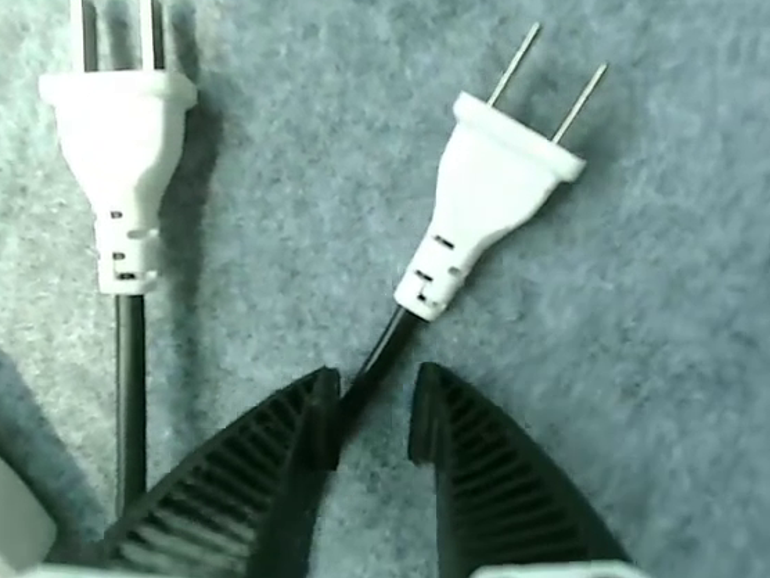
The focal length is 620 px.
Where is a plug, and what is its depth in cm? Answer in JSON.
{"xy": [118, 119], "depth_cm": 12.0}
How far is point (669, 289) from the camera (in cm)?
12.3
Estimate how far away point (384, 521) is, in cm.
13.7
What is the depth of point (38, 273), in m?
0.14
